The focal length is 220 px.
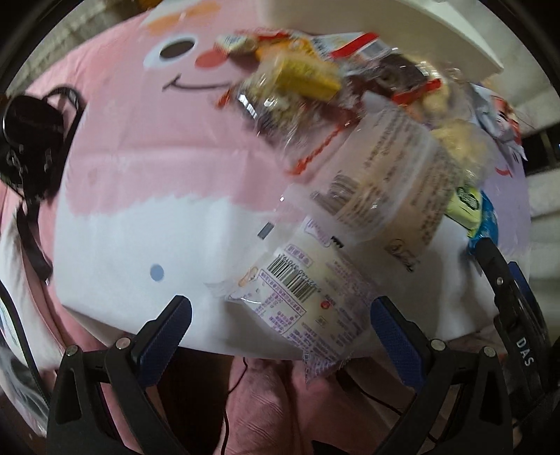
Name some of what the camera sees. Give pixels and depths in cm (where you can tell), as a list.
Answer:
- black handbag (28, 137)
- large clear bread bag (385, 175)
- barcode (301, 298): 17.2 cm

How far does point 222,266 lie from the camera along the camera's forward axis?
0.171 meters

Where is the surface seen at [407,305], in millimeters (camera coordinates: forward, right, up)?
(176, 125, -66)

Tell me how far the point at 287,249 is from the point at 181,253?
89 millimetres

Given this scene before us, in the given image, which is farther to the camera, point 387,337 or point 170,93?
point 170,93

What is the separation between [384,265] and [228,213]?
0.142 metres

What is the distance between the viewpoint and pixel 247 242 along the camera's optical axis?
0.172 meters

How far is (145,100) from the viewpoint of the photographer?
17.3 centimetres

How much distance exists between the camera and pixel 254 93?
13.7 cm

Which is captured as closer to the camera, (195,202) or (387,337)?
(387,337)

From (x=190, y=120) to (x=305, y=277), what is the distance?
0.180 meters

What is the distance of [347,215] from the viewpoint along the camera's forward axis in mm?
138

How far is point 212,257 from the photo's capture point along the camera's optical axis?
17.0 centimetres

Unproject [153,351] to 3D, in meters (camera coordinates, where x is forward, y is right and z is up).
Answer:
(0.068, -0.052, -0.047)

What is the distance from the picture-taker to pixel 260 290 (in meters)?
0.171

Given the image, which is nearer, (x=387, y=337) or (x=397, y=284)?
(x=387, y=337)

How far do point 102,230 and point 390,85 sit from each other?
31.4 cm

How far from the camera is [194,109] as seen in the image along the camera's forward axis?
0.174m
